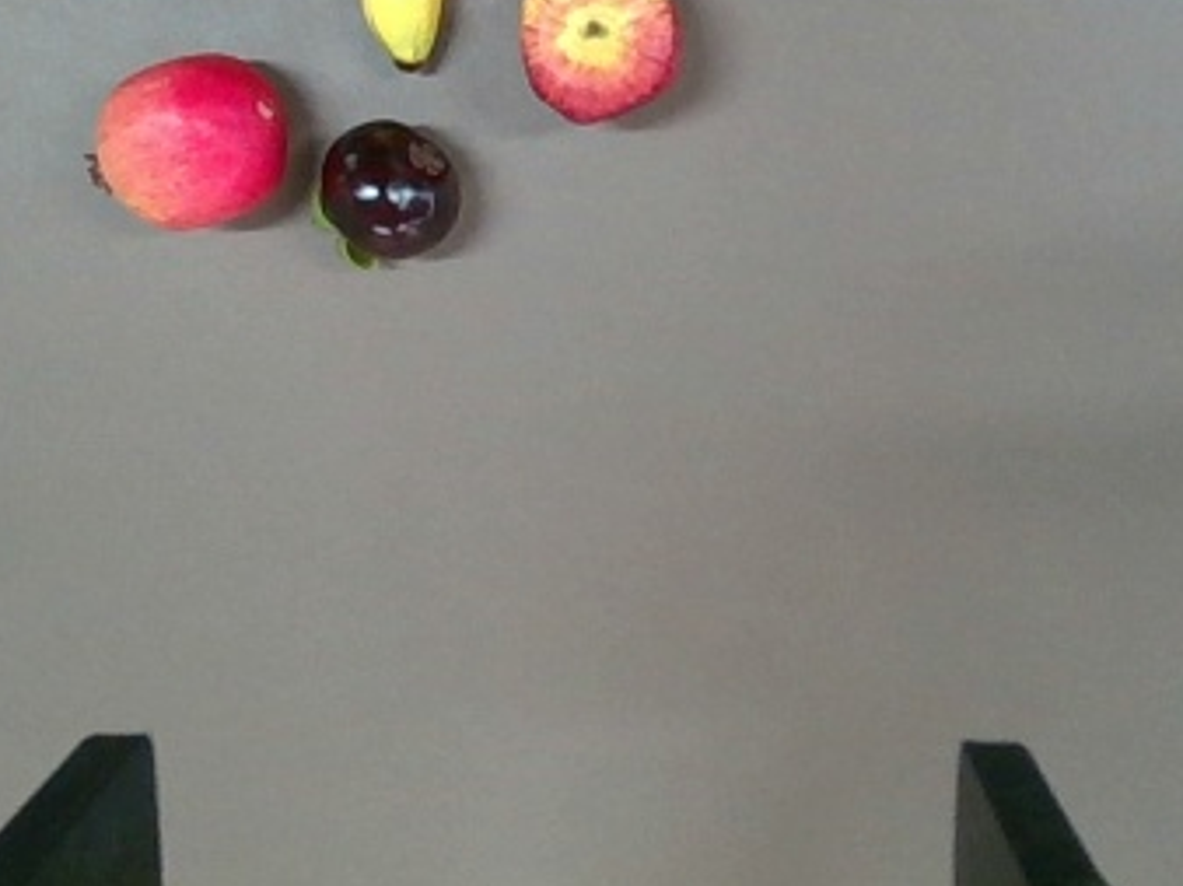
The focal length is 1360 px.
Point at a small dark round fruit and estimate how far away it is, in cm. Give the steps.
Position in the image: (386, 176)
Endpoints: (320, 189), (460, 189)
Size in pixels = 460 - 320 = 140 px
True size ~ 5.9 cm
Distance = focal length * true size / size in pixels = 1360 * 5.9 / 140 = 57.3 cm
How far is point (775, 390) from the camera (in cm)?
62.9
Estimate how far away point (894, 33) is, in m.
0.604
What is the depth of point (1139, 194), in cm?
60.7
